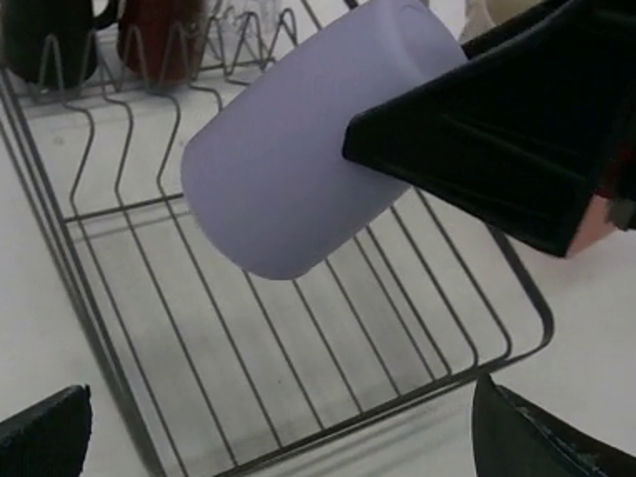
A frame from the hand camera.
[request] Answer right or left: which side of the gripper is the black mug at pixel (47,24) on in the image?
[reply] Left
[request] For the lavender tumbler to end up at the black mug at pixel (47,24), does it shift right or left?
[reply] Left
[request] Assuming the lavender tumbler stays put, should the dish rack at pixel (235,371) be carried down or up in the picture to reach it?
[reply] Up
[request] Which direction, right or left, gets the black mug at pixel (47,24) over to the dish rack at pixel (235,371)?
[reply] Right
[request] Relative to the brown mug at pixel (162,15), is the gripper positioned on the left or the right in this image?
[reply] Right
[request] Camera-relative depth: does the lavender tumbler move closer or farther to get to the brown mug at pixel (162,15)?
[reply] Farther
